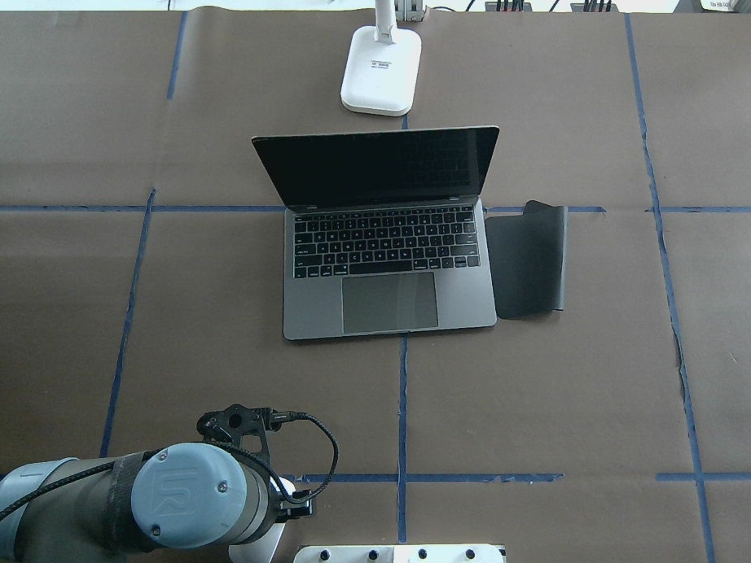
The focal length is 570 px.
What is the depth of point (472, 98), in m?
0.97
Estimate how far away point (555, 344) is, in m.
0.82
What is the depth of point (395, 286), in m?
0.84
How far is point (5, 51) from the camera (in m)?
1.00
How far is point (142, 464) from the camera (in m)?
0.46
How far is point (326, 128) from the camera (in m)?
0.95
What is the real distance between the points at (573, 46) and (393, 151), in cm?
39.9
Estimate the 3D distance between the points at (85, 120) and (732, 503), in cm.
113.6
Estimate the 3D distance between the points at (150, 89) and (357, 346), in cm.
58.3
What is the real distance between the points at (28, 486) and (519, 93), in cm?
86.2
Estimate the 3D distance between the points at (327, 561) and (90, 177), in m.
0.69
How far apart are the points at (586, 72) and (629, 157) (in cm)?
17.8
